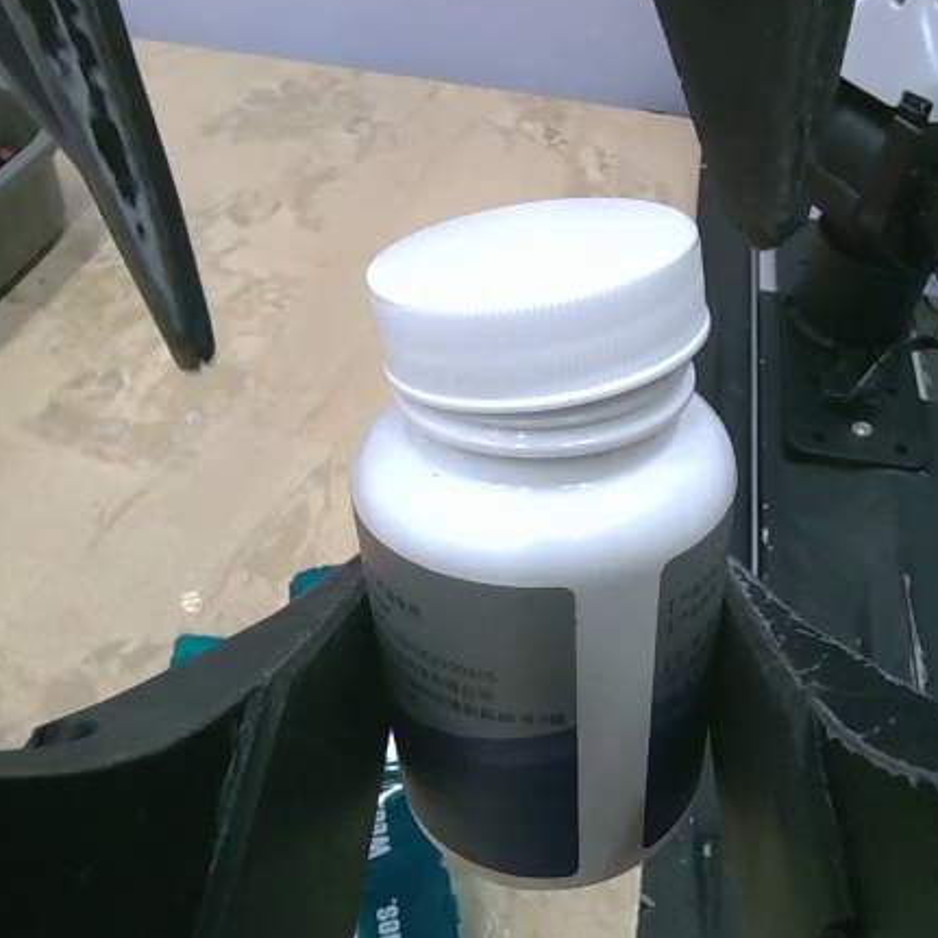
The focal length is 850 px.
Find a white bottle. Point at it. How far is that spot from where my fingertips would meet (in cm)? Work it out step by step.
Where the fingertips would meet: pixel (552, 571), depth: about 14.8 cm
White bottle: pixel (542, 556), depth: about 9.0 cm
Forward = object depth - fingertip depth = 9.0 - 14.8 = -5.8 cm
Right of the fingertips: about 0.2 cm
Down from the fingertips: about -1.1 cm
Straight-line distance = sqrt(forward^2 + right^2 + down^2) = sqrt((-5.8)^2 + 0.2^2 + (-1.1)^2) = 5.9 cm
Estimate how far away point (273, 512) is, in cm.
36.4
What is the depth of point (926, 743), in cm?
7.1
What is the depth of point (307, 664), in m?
0.095
